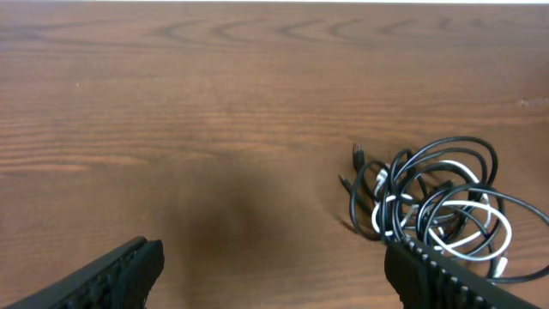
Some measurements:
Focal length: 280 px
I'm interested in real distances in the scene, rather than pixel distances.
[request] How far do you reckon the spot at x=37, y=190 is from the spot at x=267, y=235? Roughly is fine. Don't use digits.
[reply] Nine inches
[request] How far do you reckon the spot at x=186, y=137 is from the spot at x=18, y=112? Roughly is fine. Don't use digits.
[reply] Eight inches
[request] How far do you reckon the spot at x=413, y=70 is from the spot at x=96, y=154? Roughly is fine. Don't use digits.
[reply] Nineteen inches
